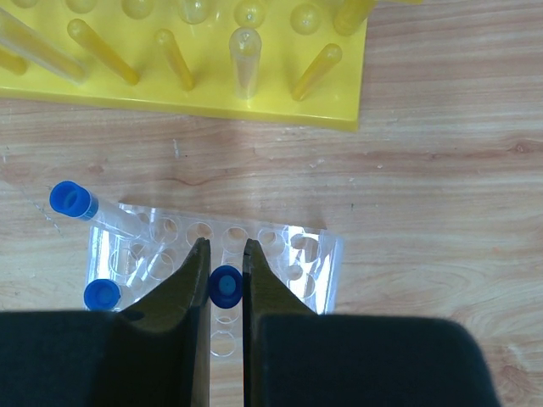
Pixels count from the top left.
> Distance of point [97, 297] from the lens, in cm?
13.9 cm.
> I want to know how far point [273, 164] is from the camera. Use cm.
22.4 cm.
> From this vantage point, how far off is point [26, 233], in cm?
21.4 cm.
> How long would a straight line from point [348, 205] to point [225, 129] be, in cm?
8.9 cm.
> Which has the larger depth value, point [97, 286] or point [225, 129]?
Point [225, 129].
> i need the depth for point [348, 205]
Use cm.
22.9 cm.
